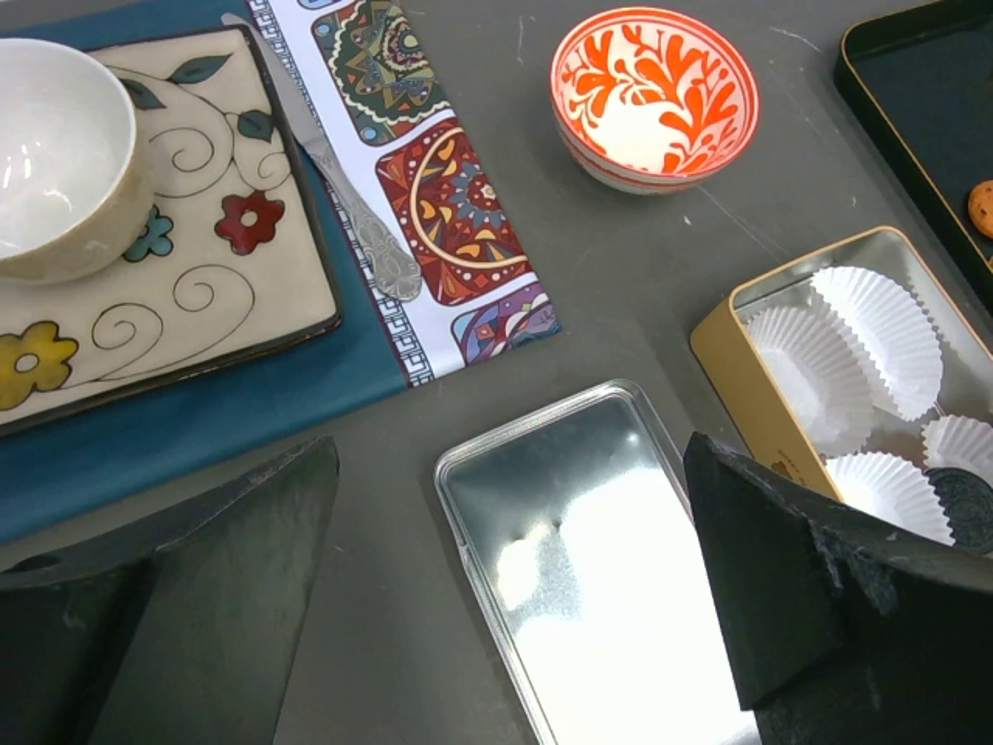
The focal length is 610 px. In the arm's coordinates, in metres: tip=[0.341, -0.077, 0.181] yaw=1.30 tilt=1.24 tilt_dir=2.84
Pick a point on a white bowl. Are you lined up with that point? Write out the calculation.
White bowl: pixel (55, 155)
Going straight down, the gripper lands at: (489, 529)
Offset right in the image ~ -0.230 m
Offset up in the image ~ 0.183 m
Image right, in the arm's axes = (cos(yaw), sin(yaw)) = (cos(1.30), sin(1.30)) = (0.267, 0.964)
Image up, in the arm's axes = (-sin(yaw), cos(yaw)) = (-0.964, 0.267)
Move = offset right * image right + offset up * image up = -0.230 * (0.267, 0.964) + 0.183 * (-0.964, 0.267) = (-0.238, -0.173) m
New position = tip + move = (0.341, -0.077) + (-0.238, -0.173) = (0.103, -0.250) m
Length of the move = sqrt((-0.238)**2 + (-0.173)**2) = 0.294 m
Lined up (within 0.02 m)? 0.294 >= 0.02, so no
